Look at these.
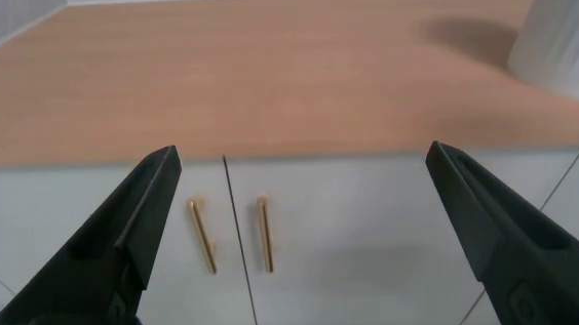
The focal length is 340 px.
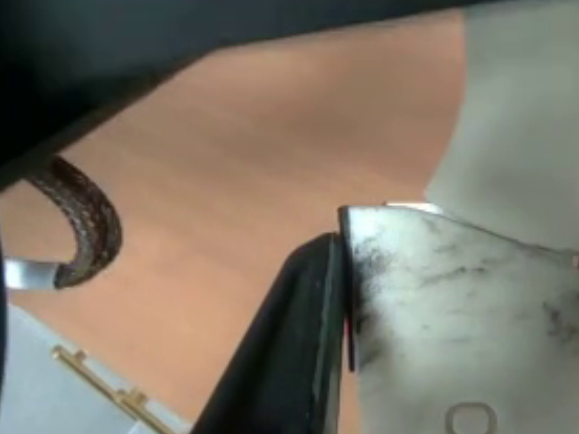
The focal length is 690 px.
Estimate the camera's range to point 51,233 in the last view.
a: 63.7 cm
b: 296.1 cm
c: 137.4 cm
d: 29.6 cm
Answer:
a
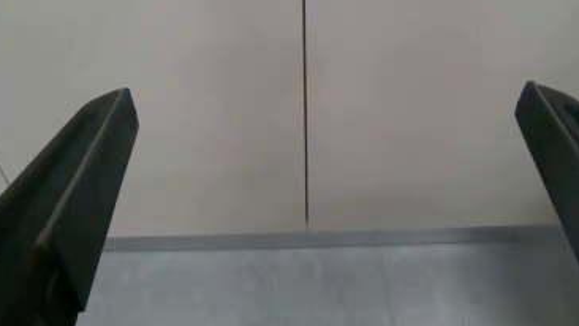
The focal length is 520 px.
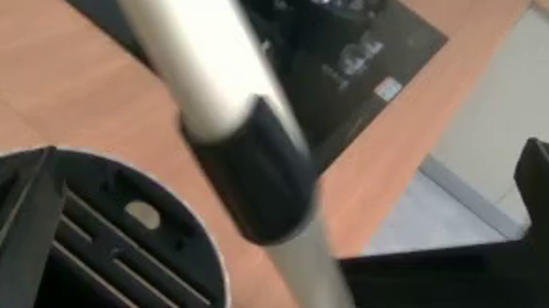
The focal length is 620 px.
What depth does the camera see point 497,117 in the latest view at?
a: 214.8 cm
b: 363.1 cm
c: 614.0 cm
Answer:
a
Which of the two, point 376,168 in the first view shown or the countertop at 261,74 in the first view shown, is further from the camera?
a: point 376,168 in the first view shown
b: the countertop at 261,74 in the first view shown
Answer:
b
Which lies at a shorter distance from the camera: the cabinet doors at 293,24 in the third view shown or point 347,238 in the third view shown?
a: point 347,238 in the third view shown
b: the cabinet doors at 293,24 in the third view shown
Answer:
b
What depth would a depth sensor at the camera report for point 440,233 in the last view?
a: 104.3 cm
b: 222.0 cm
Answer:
b
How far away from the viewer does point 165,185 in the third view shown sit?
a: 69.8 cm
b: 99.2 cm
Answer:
a
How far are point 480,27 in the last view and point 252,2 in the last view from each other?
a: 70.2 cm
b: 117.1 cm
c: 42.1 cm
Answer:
a
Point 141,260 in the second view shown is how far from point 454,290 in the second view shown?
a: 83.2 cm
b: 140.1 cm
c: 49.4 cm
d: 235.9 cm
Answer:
c
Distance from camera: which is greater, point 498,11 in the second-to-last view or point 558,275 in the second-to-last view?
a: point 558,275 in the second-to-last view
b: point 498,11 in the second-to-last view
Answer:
a
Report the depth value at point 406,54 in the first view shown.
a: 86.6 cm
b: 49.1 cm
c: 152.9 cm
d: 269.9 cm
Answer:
b
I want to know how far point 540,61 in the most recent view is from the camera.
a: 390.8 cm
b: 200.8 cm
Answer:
b
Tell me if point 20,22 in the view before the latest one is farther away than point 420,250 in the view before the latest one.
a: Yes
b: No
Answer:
b
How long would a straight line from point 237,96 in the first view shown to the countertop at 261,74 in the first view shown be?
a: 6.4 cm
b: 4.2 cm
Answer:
a
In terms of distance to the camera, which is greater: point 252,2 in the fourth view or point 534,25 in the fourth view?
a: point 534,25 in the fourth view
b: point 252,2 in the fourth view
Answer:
a
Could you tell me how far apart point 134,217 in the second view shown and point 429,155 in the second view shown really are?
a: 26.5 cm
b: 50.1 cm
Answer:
a
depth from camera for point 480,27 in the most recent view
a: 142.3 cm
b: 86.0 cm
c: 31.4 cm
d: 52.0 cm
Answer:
a
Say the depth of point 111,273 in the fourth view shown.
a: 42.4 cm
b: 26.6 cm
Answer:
b
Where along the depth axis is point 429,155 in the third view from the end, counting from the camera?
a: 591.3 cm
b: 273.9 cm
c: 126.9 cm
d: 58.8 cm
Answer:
d
